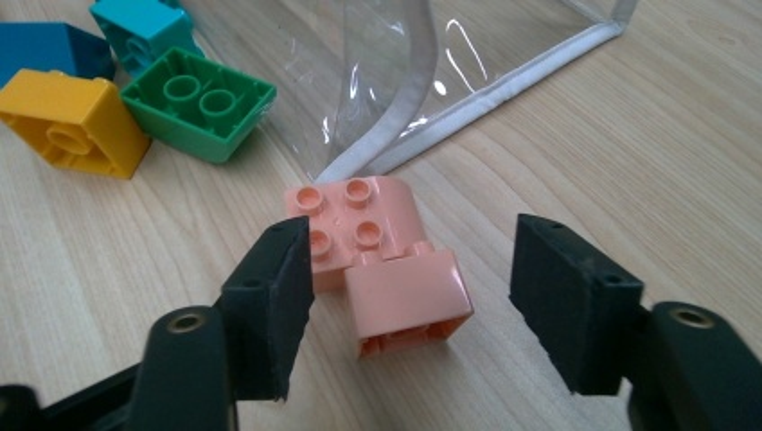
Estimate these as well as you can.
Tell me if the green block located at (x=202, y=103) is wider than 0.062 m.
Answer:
No
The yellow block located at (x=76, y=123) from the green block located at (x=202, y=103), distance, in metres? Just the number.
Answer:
0.039
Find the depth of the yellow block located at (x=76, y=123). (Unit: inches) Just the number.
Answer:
4.9
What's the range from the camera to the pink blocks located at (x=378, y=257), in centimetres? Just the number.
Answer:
12.1
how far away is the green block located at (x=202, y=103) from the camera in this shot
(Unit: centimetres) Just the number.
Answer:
14.2
